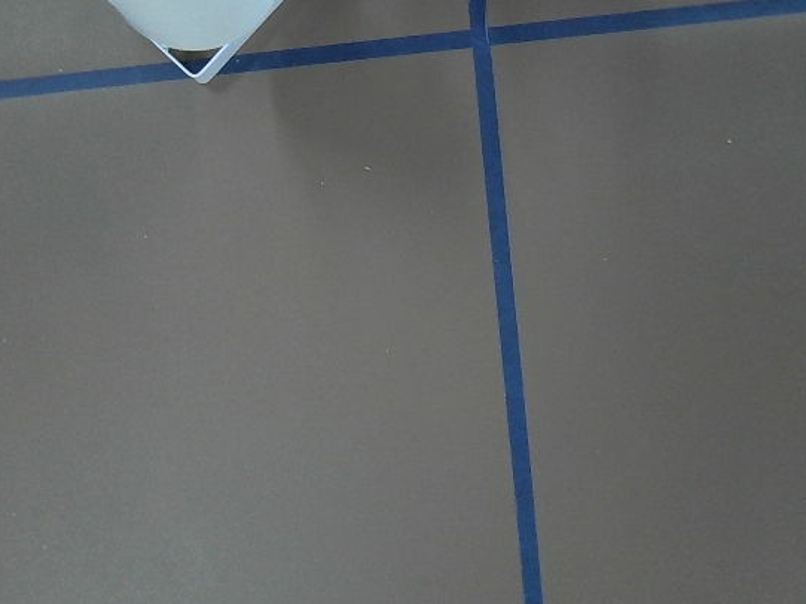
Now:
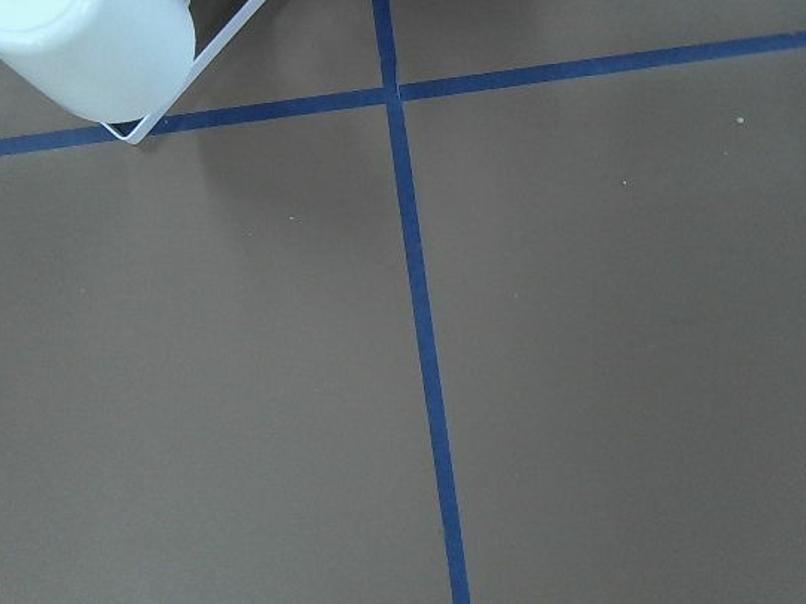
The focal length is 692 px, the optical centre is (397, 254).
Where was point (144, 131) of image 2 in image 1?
[216, 69]
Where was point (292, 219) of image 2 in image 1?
[367, 168]
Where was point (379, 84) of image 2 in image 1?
[467, 26]
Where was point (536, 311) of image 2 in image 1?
[625, 277]
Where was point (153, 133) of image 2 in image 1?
[224, 72]
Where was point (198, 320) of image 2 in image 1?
[265, 272]
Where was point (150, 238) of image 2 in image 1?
[218, 184]
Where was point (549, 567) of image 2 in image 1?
[627, 550]
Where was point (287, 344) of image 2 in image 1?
[358, 301]
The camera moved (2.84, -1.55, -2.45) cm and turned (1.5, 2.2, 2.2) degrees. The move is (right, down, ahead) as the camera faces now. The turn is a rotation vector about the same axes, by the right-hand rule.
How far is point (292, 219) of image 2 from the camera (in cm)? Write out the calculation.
In image 1: (367, 168)
Lens distortion: small
Corrected for the turn = (367, 168) rotated by (-1.5, -2.2, -2.2) degrees = (338, 188)
Parallax in x = 338 − 292 = 46 px
Pixels from centre = 338 − 397 = -59 px
Depth = (focal length × move right − pixels from centre × move ahead) / parallax = (692 × 2.84 − (-59) × (-2.45)) / 46 = (1965.28 − 144.55) / 46 = 1820.73 / 46 = 39.6 cm
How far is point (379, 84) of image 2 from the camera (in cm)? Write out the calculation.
In image 1: (467, 26)
Lens distortion: small
Corrected for the turn = (467, 26) rotated by (-1.5, -2.2, -2.2) degrees = (431, 45)
Parallax in x = 431 − 379 = 52 px
Pixels from centre = 431 − 397 = 34 px
Depth = (focal length × move right − pixels from centre × move ahead) / parallax = (692 × 2.84 − 34 × (-2.45)) / 52 = (1965.28 − (-83.3)) / 52 = 2048.58 / 52 = 39.4 cm
